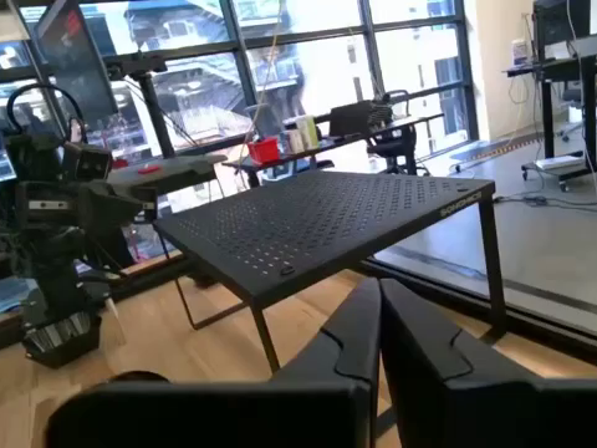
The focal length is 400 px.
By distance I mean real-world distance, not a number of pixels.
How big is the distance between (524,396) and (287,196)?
426mm

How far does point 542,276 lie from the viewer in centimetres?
193.1

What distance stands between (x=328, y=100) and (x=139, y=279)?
141.99 inches

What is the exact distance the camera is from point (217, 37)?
360.6cm

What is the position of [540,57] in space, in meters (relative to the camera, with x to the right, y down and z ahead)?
(1.880, -1.296, 2.932)

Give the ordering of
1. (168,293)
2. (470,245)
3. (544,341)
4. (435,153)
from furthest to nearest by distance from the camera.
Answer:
1. (435,153)
2. (470,245)
3. (168,293)
4. (544,341)

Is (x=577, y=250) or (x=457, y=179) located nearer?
(x=457, y=179)

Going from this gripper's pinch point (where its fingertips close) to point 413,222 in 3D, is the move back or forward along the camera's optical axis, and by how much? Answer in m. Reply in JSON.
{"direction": "forward", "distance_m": 0.181}

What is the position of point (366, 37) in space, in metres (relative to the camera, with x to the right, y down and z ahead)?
(0.700, -1.910, 4.083)

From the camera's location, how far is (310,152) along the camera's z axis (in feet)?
8.232

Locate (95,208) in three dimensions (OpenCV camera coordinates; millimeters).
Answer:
(-256, -20, 542)

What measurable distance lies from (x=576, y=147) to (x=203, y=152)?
3410 millimetres

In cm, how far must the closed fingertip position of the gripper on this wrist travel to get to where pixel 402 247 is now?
276.8

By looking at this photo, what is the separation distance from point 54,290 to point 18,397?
0.187 meters

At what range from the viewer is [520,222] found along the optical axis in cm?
261.6

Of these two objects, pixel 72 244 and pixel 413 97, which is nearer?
pixel 72 244

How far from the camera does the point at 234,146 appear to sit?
12.511 ft

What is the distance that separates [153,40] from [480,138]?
3.888 meters

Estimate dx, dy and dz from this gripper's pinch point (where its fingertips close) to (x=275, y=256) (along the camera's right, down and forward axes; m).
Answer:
(-0.038, 0.004, 0.178)

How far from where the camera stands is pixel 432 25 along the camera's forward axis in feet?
14.346

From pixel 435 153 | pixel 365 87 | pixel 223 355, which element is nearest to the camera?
pixel 223 355

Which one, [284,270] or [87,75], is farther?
[87,75]

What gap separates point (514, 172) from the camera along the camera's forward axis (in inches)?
144.73

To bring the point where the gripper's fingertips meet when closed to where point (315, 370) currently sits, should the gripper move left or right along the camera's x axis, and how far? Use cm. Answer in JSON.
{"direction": "left", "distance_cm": 2.1}

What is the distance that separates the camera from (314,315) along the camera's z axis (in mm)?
502

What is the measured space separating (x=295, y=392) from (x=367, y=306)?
0.169ft

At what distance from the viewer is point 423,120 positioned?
295.9 centimetres
